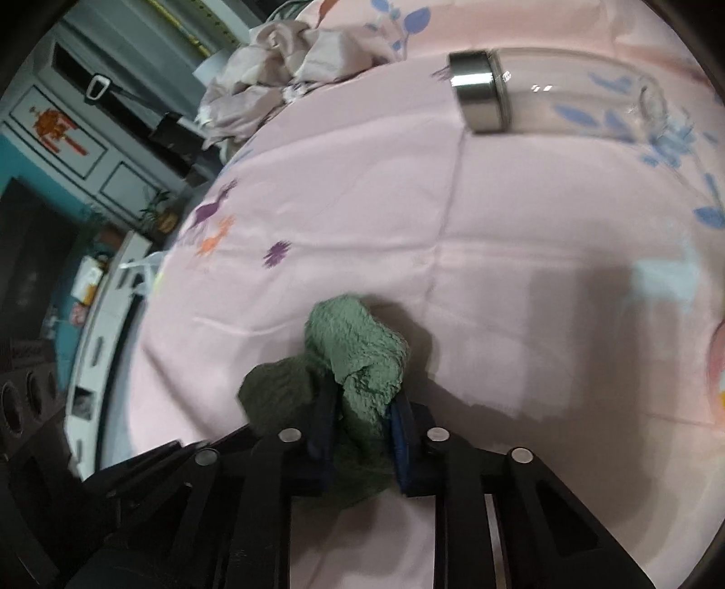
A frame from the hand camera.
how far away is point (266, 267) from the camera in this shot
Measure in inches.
8.2 inches.
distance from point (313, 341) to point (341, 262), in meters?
0.065 meters.
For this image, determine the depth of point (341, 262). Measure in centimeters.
17.3 centimeters.
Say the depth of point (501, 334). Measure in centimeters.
11.1 centimeters.
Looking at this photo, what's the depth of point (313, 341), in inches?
5.0 inches.
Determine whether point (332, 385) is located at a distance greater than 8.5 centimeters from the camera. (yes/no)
Yes.
